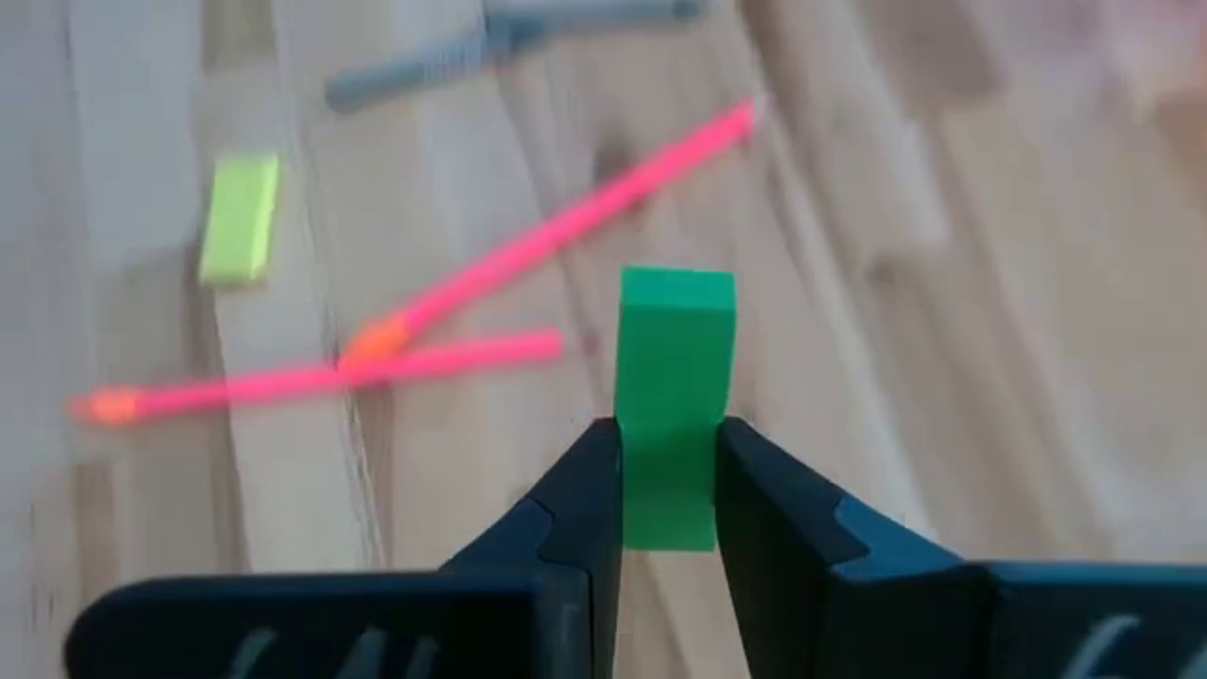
> Looking at the green eraser, how wide is it?
1.8 cm
> How long is the green eraser at its longest point?
4.8 cm
